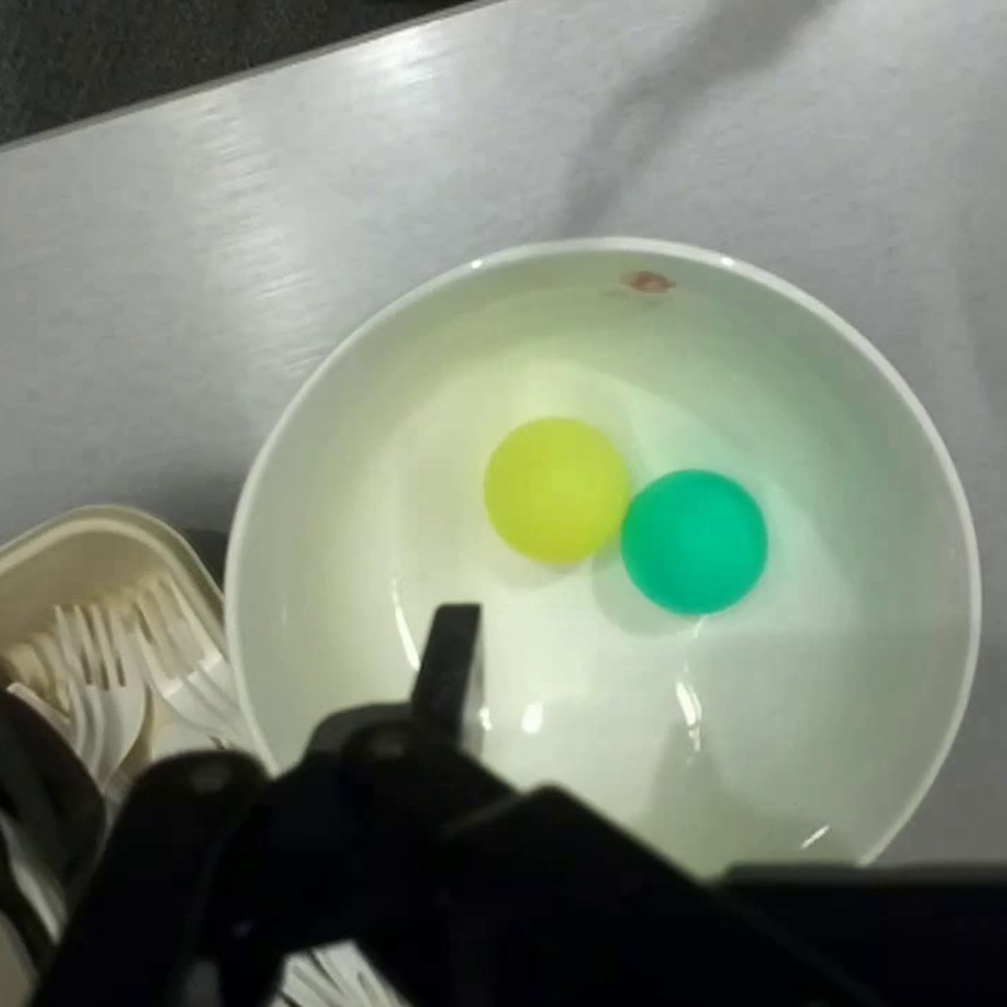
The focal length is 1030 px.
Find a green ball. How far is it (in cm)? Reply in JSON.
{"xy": [694, 541], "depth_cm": 26.9}
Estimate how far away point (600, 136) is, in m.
0.292
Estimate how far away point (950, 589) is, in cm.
24.3
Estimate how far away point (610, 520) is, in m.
0.276
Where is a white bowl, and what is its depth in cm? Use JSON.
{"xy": [845, 684], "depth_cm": 27.5}
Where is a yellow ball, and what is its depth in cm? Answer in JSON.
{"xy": [555, 490], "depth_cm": 27.3}
